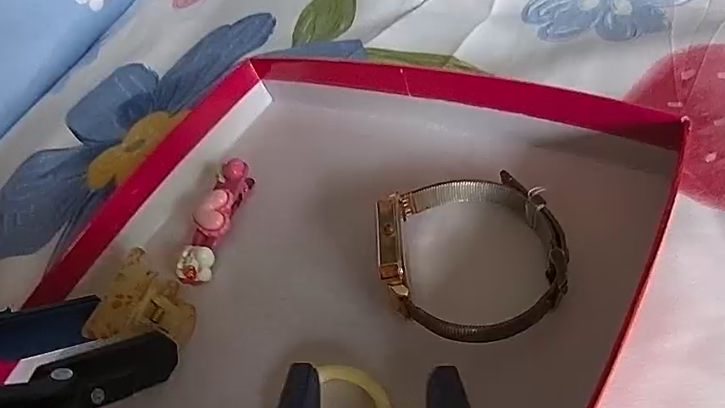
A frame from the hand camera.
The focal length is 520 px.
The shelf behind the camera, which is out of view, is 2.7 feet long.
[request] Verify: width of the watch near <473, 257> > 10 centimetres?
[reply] No.
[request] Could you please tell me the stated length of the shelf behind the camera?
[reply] 2.7 feet
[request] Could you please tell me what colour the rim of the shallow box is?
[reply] Red
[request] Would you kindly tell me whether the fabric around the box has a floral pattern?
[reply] Yes, the fabric has a floral pattern.
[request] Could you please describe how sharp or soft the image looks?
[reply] Slightly soft and grainy
